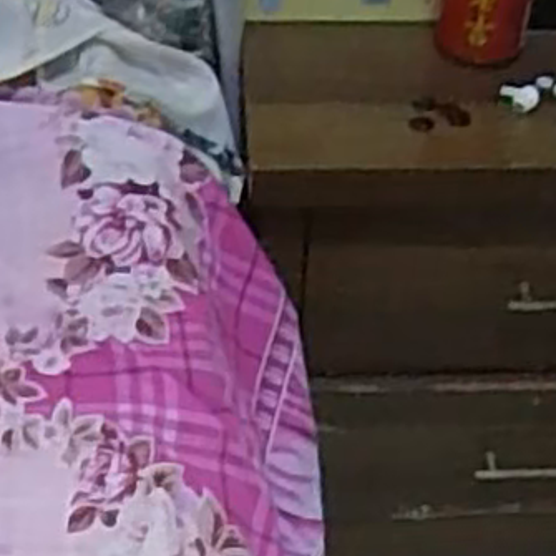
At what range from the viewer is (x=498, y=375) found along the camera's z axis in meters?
0.859

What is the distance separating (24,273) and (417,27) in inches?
14.84

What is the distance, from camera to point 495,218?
754 millimetres

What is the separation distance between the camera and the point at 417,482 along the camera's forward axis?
3.043 feet

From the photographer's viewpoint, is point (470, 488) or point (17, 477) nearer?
point (17, 477)

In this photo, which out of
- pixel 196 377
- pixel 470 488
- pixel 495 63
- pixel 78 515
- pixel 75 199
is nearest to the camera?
pixel 78 515

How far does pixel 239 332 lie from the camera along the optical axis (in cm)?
70.1

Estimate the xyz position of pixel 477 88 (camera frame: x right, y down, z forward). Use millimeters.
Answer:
(136, -129, 783)

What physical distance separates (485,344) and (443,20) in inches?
9.25

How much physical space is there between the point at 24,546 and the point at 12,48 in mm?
353

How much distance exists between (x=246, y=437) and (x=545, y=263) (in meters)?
0.288

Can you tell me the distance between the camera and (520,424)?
88.7 cm

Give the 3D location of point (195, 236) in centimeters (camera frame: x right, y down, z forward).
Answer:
(-4.8, -2.4, 66.2)

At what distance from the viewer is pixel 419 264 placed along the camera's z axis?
78.2 centimetres

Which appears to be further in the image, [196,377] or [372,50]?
[372,50]

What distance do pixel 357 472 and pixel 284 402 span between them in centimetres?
22.8

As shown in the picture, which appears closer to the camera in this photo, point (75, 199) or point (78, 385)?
point (78, 385)

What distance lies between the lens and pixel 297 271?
30.90 inches

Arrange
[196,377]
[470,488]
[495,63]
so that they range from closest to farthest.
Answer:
[196,377] → [495,63] → [470,488]

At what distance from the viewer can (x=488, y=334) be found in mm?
831

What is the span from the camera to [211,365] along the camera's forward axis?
0.609 m

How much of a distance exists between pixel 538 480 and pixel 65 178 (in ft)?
1.559

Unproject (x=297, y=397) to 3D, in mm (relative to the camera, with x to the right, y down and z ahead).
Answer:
(13, 75, 718)
